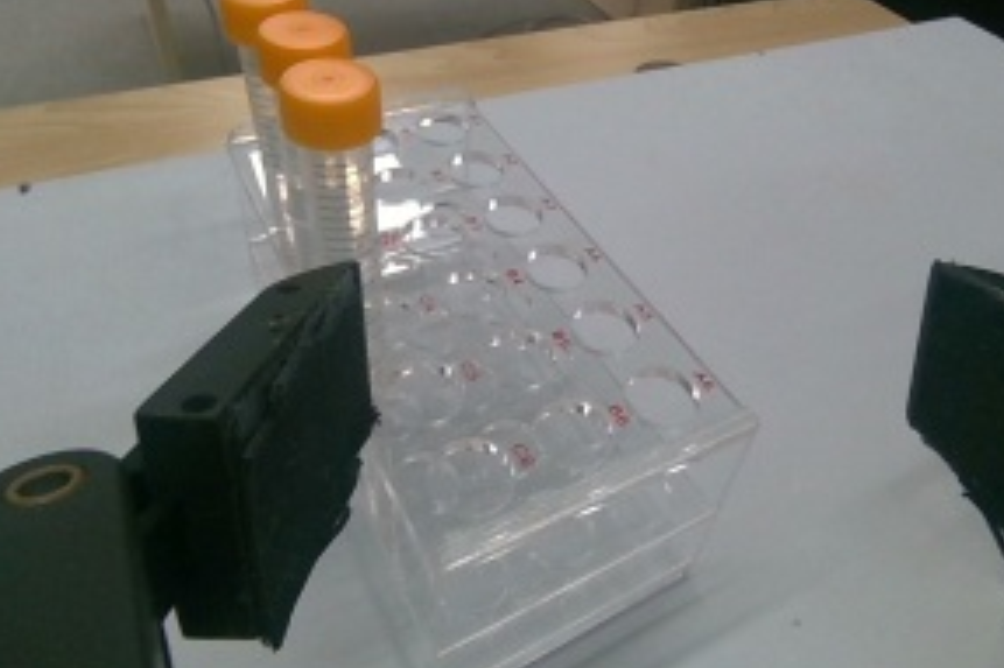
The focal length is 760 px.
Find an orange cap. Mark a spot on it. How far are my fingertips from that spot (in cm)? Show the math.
Where the fingertips would meet: at (626, 347), depth ≈ 11.4 cm
Orange cap: at (330, 85), depth ≈ 15.7 cm
Ahead = object depth − fingertip depth = 15.7 − 11.4 = 4.3 cm
Right of the fingertips ≈ -5.7 cm
Down from the fingertips ≈ -5.1 cm
Total distance = √(ahead² + right² + down²) = √(4.3² + (-5.7)² + (-5.1)²) = 8.8 cm
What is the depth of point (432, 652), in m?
0.17
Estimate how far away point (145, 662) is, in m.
0.04
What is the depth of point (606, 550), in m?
0.18
